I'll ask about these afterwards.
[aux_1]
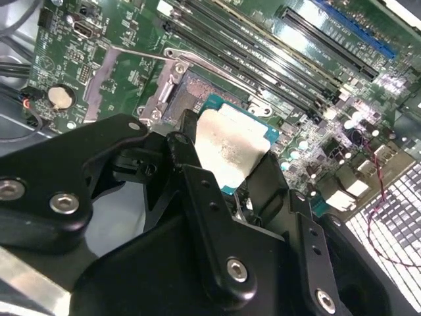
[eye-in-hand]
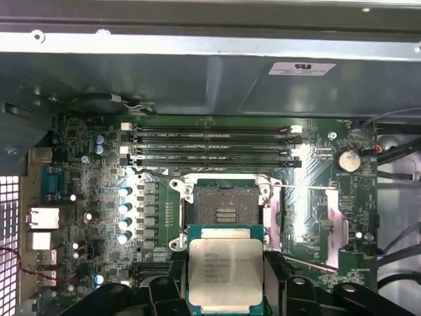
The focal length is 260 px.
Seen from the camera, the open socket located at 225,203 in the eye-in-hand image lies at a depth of 23.7cm.
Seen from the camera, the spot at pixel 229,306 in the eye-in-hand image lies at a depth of 14.4cm.
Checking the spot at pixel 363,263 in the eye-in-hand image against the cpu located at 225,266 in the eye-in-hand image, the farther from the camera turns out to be the spot at pixel 363,263 in the eye-in-hand image.
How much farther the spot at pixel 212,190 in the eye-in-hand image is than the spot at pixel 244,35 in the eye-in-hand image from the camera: 14.5cm.
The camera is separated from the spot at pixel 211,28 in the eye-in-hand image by 9.2cm.
